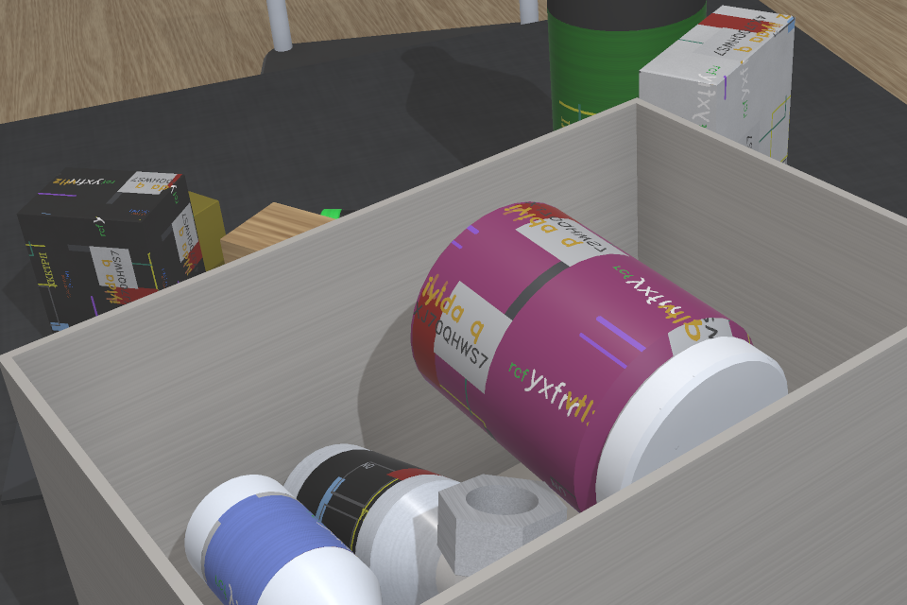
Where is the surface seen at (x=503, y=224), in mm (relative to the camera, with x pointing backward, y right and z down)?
(-493, 18, -29)

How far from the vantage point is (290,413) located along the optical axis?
1.843 feet

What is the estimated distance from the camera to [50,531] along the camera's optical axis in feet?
2.142

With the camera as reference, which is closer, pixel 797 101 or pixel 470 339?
pixel 470 339

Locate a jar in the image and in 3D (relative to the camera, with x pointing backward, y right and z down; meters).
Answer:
[580,353], at (-0.443, 0.042, 0.017)

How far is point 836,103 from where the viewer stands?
38.09 inches

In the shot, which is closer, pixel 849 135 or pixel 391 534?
pixel 391 534

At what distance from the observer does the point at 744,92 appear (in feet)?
2.104

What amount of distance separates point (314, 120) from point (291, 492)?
20.15 inches

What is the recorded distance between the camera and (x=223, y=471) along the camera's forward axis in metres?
0.554

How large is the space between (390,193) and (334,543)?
457 millimetres

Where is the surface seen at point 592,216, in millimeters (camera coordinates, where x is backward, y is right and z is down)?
(-619, 64, -40)

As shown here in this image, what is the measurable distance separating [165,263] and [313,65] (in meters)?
0.408

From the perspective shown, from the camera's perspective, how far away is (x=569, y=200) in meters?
0.606

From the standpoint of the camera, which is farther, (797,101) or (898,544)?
(797,101)

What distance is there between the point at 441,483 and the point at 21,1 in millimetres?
3562

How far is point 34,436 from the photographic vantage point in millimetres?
474

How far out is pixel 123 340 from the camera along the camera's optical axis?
50.0 cm
